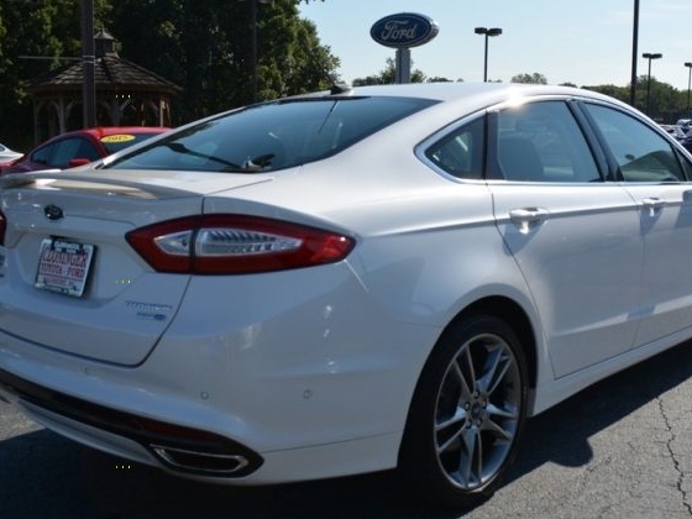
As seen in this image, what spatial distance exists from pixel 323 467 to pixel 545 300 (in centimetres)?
126

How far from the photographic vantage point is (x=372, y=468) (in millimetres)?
2888

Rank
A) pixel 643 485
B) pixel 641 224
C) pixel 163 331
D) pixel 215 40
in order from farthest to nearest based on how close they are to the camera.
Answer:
1. pixel 215 40
2. pixel 641 224
3. pixel 643 485
4. pixel 163 331

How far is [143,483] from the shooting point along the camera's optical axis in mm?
3580

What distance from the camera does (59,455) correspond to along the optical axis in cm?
387

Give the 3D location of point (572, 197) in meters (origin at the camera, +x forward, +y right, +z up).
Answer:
(3.79, 1.02, 0.28)

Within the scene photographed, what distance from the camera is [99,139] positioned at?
9.72m

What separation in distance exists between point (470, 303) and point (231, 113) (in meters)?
1.75

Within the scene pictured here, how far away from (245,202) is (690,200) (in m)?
3.06

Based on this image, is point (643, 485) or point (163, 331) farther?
point (643, 485)

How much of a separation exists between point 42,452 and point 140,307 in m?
1.55

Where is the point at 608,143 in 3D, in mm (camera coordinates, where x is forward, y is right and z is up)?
(4321, 1352, 595)

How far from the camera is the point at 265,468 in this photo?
105 inches

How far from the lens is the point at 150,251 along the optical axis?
272cm

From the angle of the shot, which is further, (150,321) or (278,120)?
(278,120)

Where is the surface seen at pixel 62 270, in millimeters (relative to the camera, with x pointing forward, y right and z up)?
(3026, -1002, -36)

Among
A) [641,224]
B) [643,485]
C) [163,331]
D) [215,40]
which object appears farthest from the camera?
[215,40]

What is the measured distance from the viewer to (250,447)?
262cm

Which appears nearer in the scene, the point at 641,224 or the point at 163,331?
the point at 163,331

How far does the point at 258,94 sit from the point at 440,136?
1713 inches

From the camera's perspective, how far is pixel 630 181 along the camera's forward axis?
171 inches

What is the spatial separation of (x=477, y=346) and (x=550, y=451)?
0.90m

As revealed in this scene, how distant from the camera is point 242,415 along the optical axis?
8.55 feet
